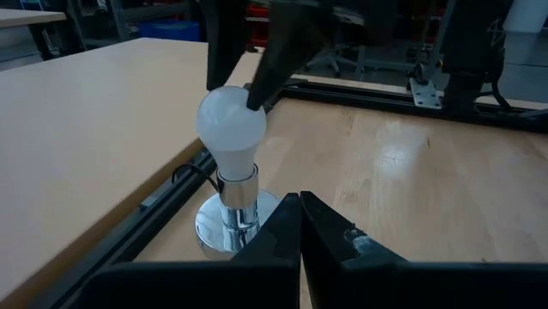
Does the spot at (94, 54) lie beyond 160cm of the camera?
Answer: Nope
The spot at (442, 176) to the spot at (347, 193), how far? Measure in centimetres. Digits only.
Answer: 15.0
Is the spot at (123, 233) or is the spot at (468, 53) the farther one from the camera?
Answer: spot at (468, 53)
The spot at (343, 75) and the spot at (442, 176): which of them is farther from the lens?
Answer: spot at (343, 75)
